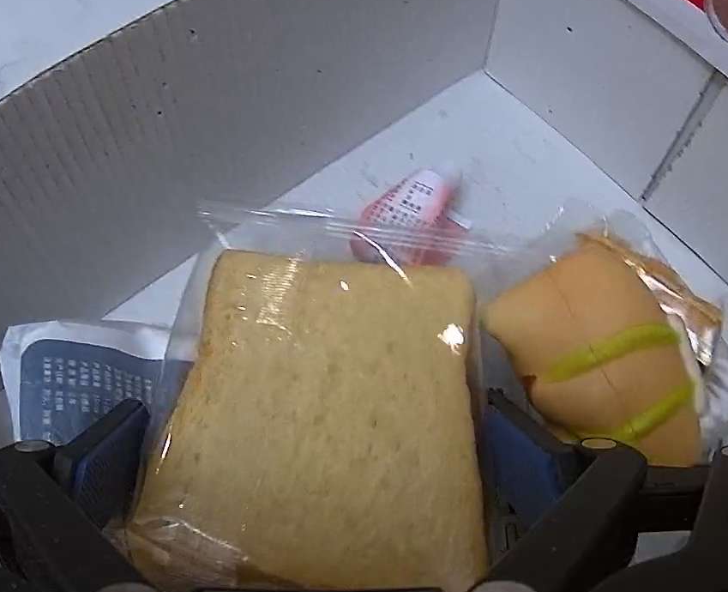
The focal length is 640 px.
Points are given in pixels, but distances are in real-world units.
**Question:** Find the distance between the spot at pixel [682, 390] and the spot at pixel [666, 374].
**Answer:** approximately 0.7 centimeters

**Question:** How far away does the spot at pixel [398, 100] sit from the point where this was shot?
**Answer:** approximately 26.3 centimeters

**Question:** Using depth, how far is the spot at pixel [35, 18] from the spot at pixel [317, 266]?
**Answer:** approximately 27.7 centimeters

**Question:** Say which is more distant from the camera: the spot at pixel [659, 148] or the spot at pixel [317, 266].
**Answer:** the spot at pixel [659, 148]

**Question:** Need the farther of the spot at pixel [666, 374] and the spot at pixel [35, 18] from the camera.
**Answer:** the spot at pixel [35, 18]

